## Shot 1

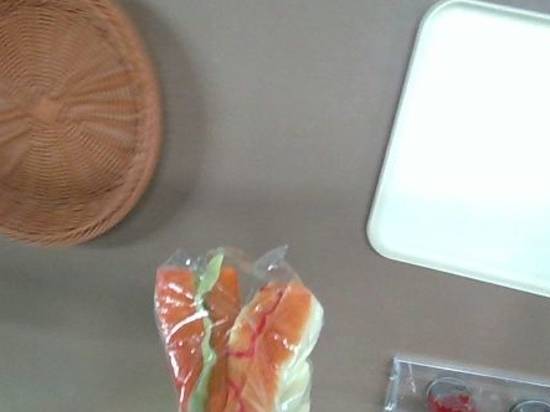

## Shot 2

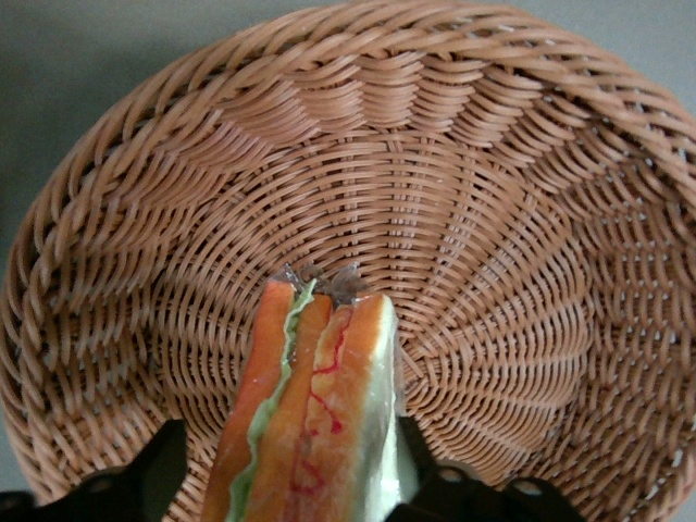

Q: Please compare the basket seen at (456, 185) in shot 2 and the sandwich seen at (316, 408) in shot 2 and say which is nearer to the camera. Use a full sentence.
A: Of the basket seen at (456, 185) in shot 2 and the sandwich seen at (316, 408) in shot 2, nearest the camera position is the sandwich.
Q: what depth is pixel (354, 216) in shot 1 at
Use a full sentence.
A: The camera sees pixel (354, 216) in shot 1 at a depth of 20.6 inches.
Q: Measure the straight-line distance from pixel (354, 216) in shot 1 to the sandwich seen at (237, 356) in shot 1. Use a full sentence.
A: A straight line from pixel (354, 216) in shot 1 to the sandwich seen at (237, 356) in shot 1 would be 15.5 inches long.
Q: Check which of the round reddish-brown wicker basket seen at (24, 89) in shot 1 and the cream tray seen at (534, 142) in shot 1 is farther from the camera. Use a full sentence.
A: Between the round reddish-brown wicker basket seen at (24, 89) in shot 1 and the cream tray seen at (534, 142) in shot 1, the more distant from the lens is the round reddish-brown wicker basket.
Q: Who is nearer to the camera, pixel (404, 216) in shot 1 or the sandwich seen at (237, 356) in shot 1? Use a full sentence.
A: From the camera's viewpoint, the closer of pixel (404, 216) in shot 1 and the sandwich seen at (237, 356) in shot 1 is the sandwich seen at (237, 356) in shot 1.
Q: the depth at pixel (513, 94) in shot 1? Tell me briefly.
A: The depth of pixel (513, 94) in shot 1 is 18.4 inches.
